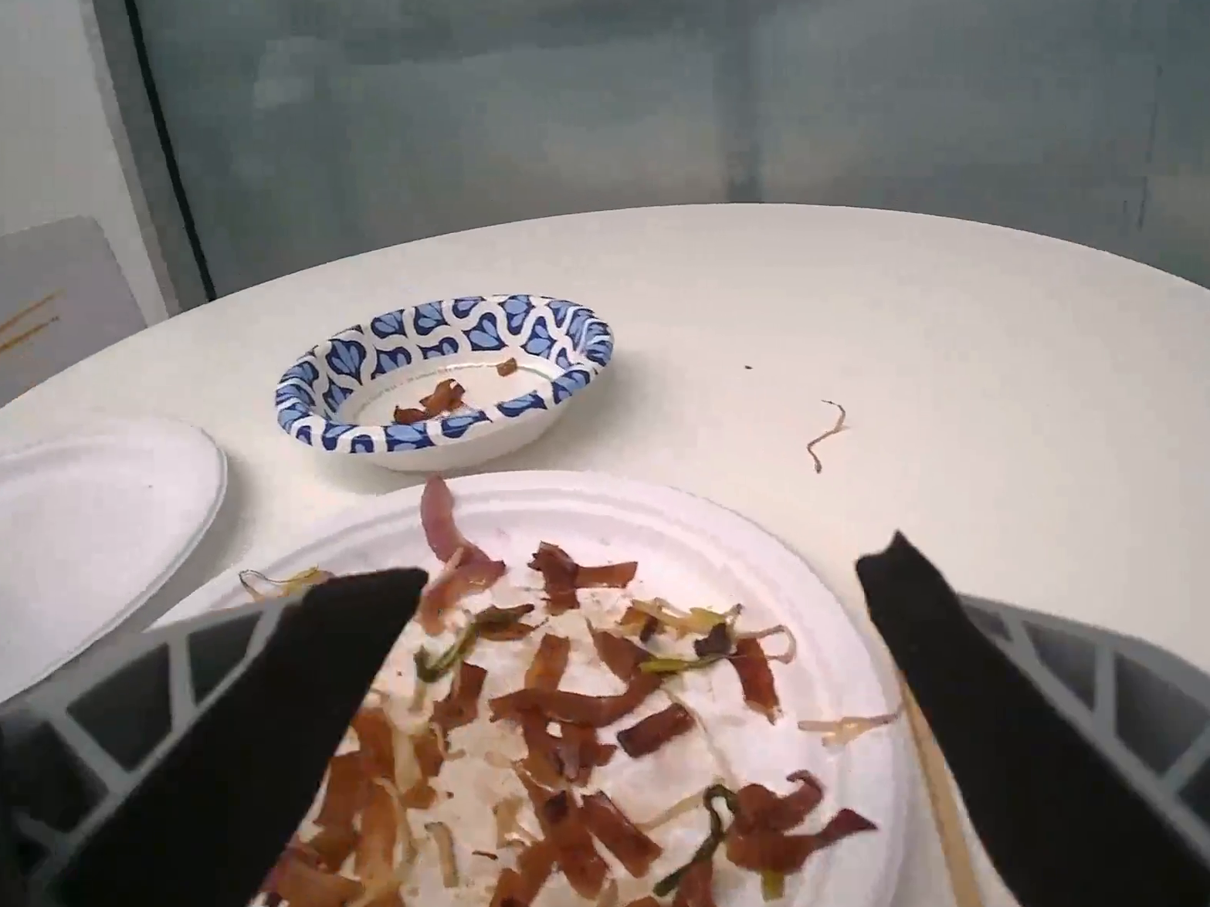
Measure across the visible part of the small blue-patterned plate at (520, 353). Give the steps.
Real size ≈ 16.8 cm
Edge pixels: (277, 412), (611, 356)
Size in pixels = √((611 − 277)² + (412 − 356)²) = 339 px
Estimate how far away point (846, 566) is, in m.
0.285
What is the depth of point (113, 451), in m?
0.413
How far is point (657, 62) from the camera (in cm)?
86.0
